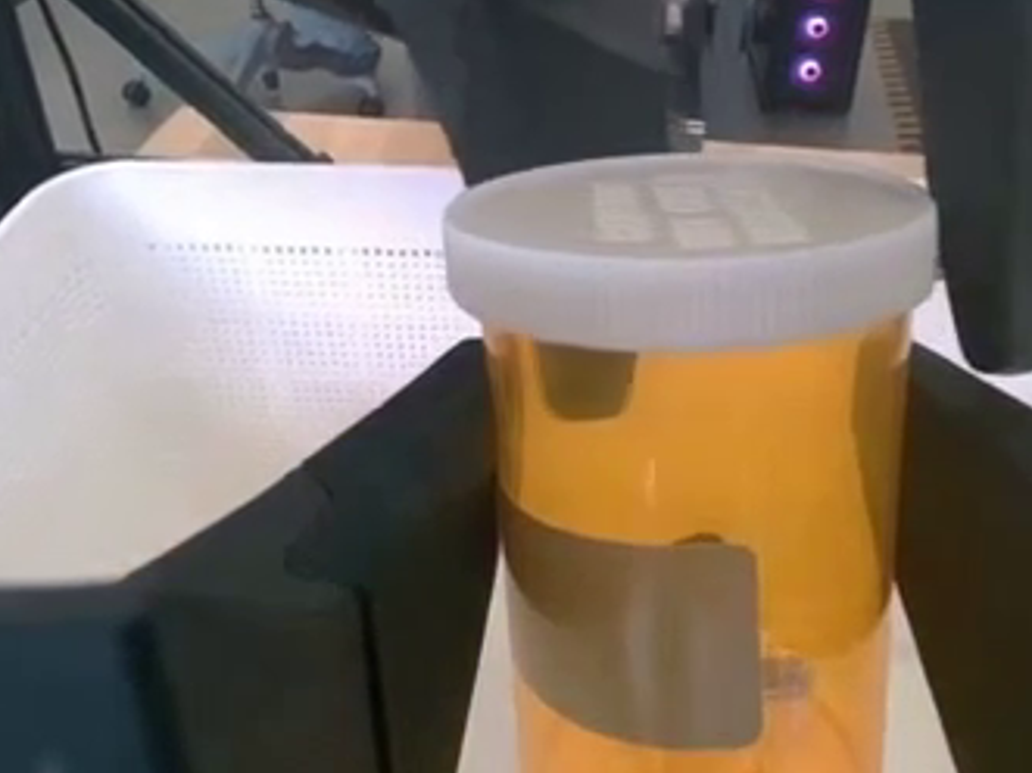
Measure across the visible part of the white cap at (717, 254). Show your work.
Real size ≈ 4.2 cm
Edge pixels: (444, 254), (933, 254)
Size in pixels = 933 - 444 = 489 px
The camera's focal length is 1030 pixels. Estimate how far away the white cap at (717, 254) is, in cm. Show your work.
Distance from the camera = focal length * real size / size in pixels = 1030 * 4.2 / 489 = 8.8 cm
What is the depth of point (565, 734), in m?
0.09
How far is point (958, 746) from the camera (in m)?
0.08
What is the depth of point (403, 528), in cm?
7.1
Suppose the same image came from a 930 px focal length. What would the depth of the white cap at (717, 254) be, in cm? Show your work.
Distance from the camera = focal length * real size / size in pixels = 930 * 4.2 / 489 = 8.0 cm
